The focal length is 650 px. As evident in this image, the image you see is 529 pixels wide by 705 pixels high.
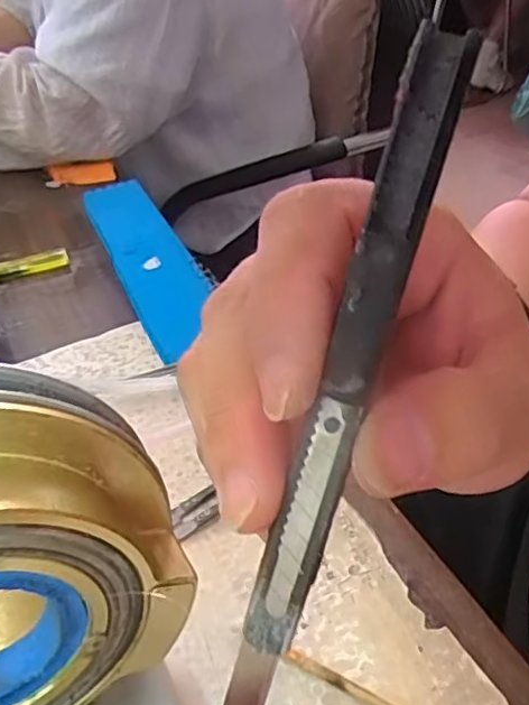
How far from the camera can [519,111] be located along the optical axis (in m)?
2.157

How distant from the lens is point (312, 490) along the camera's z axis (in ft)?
0.434

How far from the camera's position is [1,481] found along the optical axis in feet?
0.506

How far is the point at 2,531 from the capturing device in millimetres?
143

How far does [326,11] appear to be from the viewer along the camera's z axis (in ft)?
3.263

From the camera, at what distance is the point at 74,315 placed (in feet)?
1.741

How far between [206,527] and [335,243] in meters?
0.259

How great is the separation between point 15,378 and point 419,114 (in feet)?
0.372

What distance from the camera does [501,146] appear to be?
7.248 feet

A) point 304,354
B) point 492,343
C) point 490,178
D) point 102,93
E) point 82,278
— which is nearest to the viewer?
point 304,354

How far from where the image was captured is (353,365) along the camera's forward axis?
125 millimetres

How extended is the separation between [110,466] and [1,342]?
14.96 inches

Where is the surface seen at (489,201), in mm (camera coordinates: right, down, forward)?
(722, -479, 2113)

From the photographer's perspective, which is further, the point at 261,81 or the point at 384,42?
the point at 384,42

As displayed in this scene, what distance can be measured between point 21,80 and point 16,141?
0.067 meters

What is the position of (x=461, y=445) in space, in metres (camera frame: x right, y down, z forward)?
(0.041, 0.020, 0.133)

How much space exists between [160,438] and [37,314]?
188mm

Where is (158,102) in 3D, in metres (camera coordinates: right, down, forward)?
(-0.110, -0.260, 0.724)

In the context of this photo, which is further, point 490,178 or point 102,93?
point 490,178

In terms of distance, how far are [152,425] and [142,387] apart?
27 millimetres

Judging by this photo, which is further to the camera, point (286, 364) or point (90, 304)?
point (90, 304)

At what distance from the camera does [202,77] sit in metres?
0.776

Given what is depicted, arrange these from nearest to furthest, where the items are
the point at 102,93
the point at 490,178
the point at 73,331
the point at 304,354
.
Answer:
the point at 304,354, the point at 73,331, the point at 102,93, the point at 490,178
